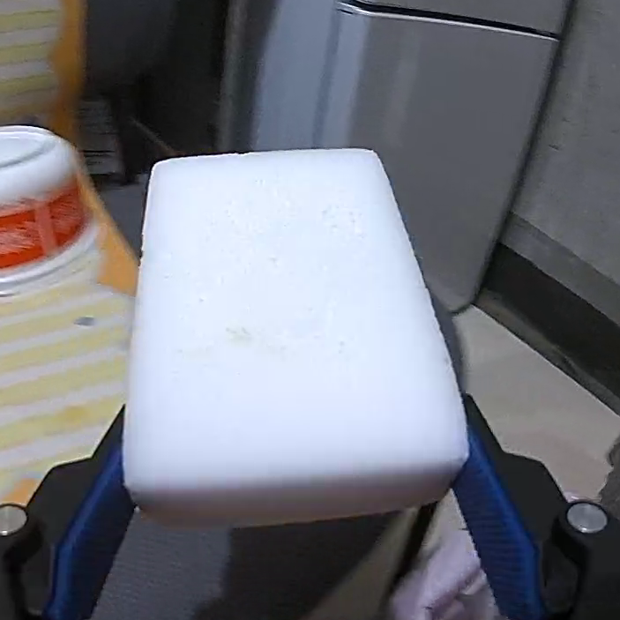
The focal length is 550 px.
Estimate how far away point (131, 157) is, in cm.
49.9
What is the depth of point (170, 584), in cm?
18.3
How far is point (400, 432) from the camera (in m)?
0.092
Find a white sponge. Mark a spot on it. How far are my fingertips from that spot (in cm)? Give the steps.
Where the fingertips would meet: at (293, 421), depth ≈ 13.1 cm
White sponge: at (294, 386), depth ≈ 9.7 cm
Ahead = object depth − fingertip depth = 9.7 − 13.1 = -3.4 cm
Right of the fingertips ≈ 0.0 cm
Down from the fingertips ≈ -1.5 cm
Total distance = √(ahead² + right² + down²) = √((-3.4)² + 0.0² + (-1.5)²) = 3.7 cm
